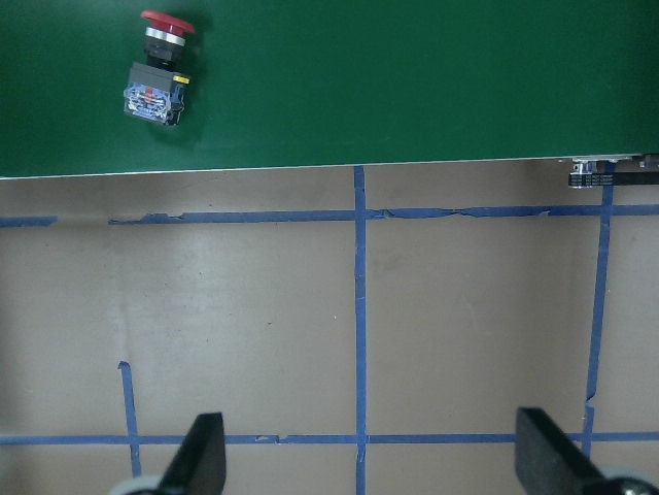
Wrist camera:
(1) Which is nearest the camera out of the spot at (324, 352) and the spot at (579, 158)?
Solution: The spot at (579, 158)
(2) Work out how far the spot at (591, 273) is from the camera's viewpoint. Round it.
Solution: 18 inches
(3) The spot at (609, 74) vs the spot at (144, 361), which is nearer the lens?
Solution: The spot at (609, 74)
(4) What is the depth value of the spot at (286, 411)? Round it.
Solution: 20 inches
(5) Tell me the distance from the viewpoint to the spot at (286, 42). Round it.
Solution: 15 inches
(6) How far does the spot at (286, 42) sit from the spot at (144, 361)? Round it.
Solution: 14 inches
